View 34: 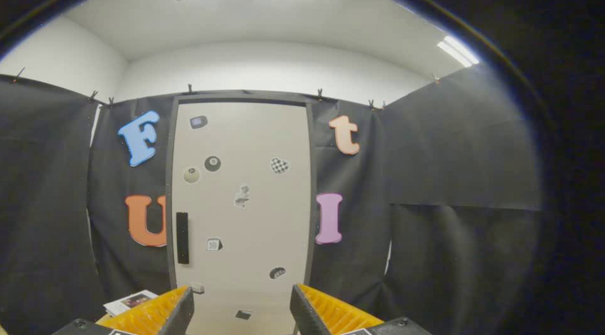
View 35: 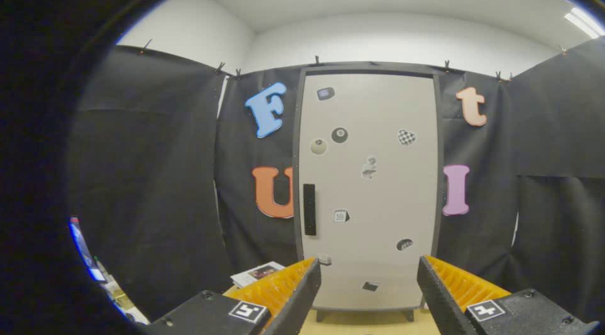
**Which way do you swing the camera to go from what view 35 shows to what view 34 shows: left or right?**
right

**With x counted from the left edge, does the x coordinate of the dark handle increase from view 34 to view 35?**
yes

